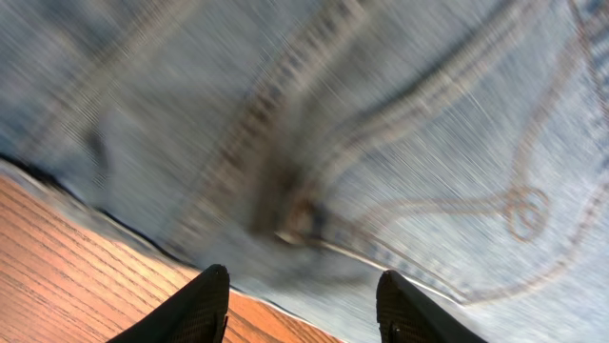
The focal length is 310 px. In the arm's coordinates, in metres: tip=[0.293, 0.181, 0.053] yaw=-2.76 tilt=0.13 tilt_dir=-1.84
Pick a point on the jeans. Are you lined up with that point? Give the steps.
Jeans: pixel (314, 143)
Going straight down, the gripper lands at: (293, 198)
Gap right in the picture ≈ 0.010 m
Gap up in the picture ≈ 0.027 m
Picture right, in the arm's axes = (cos(yaw), sin(yaw)) = (cos(-2.76), sin(-2.76)) = (-0.928, -0.372)
Picture up, in the arm's axes = (-sin(yaw), cos(yaw)) = (0.372, -0.928)
Move = gap right · picture right + gap up · picture up = 0.010 · (-0.928, -0.372) + 0.027 · (0.372, -0.928) = (0.001, -0.029) m
New position = tip + move = (0.293, 0.181) + (0.001, -0.029) = (0.294, 0.152) m
Distance to move = √(0.001² + (-0.029)²) = 0.029 m
Lined up (within 0.02 m)? 0.029 ≥ 0.02, so no
